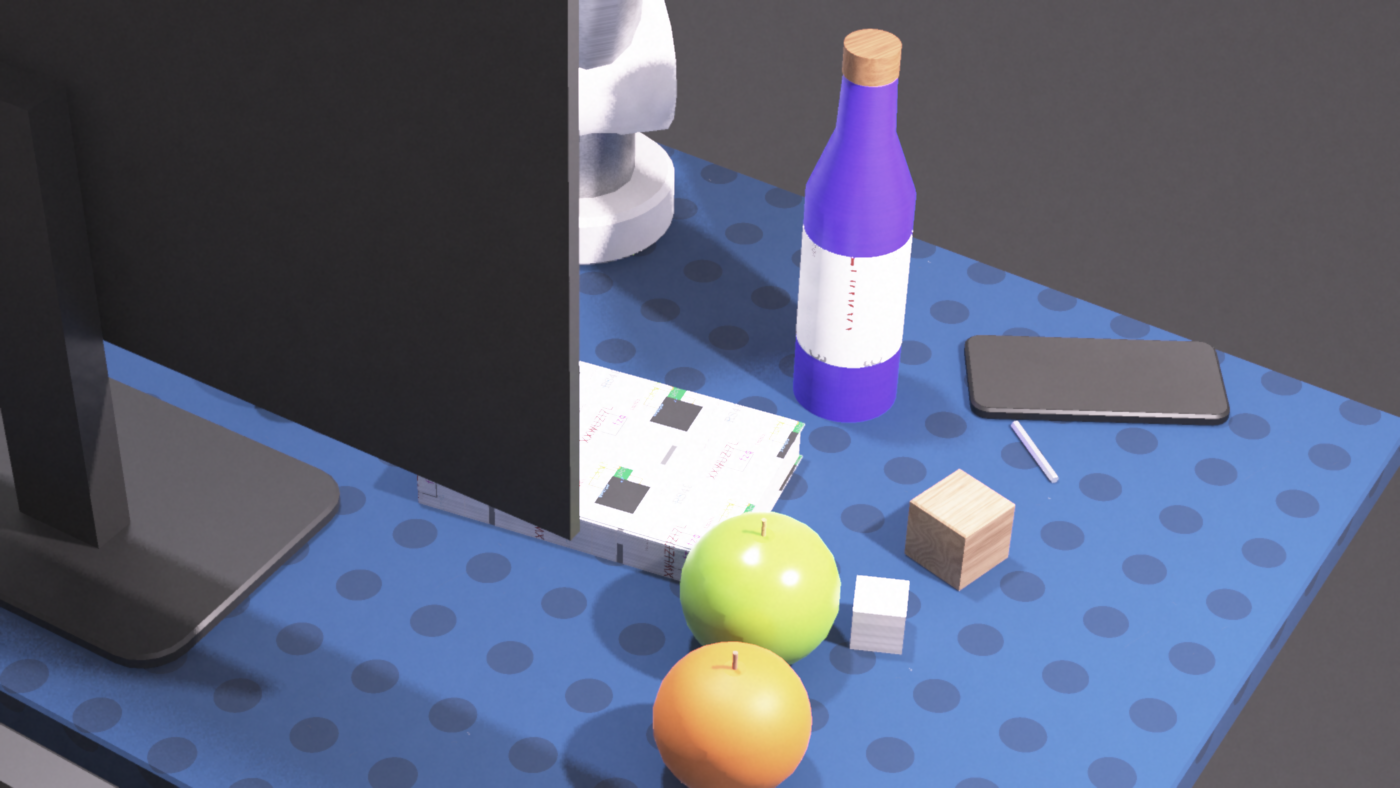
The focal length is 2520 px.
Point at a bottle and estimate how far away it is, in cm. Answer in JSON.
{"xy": [856, 245], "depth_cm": 136.1}
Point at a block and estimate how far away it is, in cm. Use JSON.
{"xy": [959, 529], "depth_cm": 131.0}
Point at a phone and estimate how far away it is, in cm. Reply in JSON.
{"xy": [1095, 380], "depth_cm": 146.2}
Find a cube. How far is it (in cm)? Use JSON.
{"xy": [879, 615], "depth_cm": 127.7}
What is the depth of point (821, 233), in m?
1.367
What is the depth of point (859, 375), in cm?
141.7
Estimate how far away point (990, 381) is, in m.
1.458
